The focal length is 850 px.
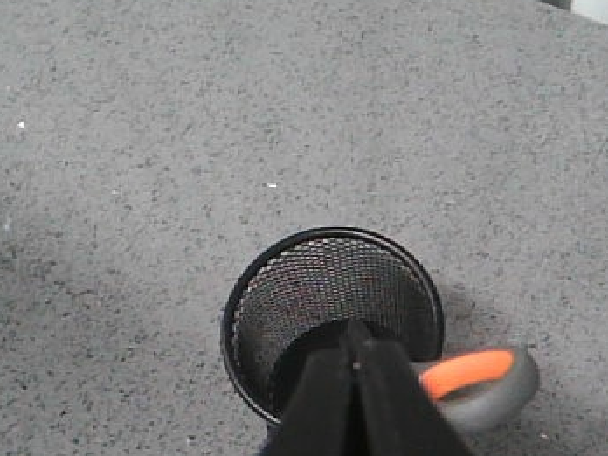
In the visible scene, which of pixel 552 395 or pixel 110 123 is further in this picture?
pixel 110 123

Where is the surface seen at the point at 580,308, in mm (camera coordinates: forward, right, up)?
(436, 142, -41)

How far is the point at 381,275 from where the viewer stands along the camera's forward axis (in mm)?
377

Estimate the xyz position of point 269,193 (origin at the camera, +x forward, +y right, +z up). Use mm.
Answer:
(491, -19, 20)

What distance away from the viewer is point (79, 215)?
49.9cm

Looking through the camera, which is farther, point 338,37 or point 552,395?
point 338,37

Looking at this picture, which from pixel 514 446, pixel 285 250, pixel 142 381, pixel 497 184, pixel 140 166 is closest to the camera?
pixel 285 250

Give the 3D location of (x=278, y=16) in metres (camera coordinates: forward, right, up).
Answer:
(0.555, -0.017, 0.138)

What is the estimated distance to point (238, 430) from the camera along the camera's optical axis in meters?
0.427

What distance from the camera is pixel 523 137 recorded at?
48.9 cm

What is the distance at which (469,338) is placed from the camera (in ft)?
1.427

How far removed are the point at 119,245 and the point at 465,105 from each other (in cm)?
21.6

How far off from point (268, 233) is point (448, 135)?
12.0 centimetres

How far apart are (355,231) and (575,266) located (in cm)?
14.8

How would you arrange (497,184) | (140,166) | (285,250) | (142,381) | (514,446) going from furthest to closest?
(140,166) → (497,184) → (142,381) → (514,446) → (285,250)

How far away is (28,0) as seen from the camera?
0.588 meters

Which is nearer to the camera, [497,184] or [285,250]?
[285,250]

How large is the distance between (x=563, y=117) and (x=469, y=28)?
0.288 ft

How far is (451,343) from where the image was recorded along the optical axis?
435 millimetres

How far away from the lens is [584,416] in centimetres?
41.0

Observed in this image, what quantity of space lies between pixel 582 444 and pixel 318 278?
148mm

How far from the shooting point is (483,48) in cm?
52.3

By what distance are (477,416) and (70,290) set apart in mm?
264
